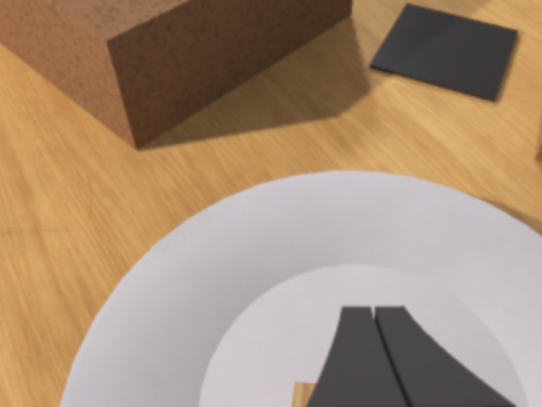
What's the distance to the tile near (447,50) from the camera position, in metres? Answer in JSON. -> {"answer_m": 0.361}
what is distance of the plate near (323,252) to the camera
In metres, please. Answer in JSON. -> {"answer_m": 0.263}
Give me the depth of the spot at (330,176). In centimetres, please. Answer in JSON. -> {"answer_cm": 27.9}
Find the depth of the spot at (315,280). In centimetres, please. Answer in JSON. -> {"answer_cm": 25.7}
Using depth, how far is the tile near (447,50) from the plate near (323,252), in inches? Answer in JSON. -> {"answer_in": 7.0}
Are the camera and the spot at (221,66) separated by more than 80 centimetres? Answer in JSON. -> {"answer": false}
